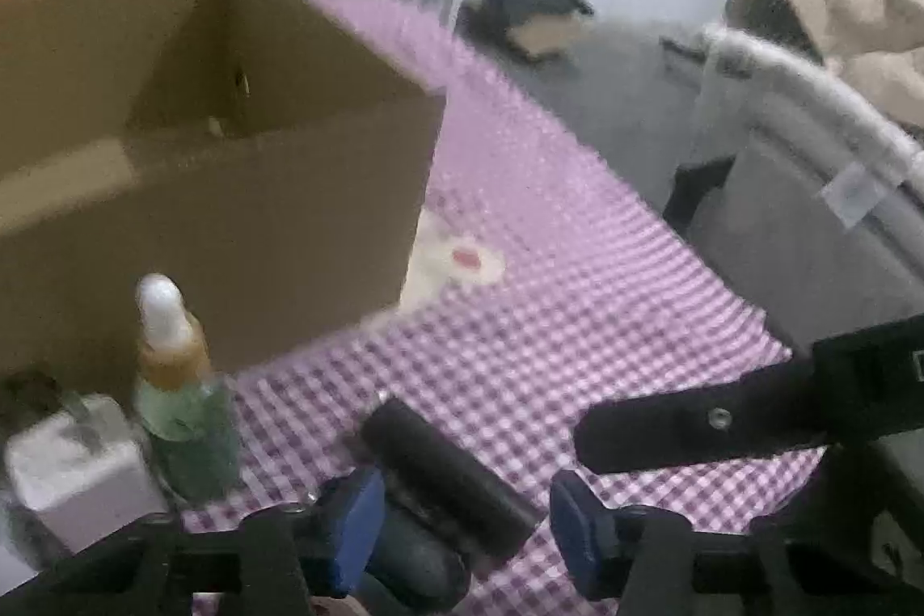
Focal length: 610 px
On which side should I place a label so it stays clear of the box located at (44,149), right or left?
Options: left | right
right
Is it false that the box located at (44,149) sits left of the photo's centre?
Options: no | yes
no
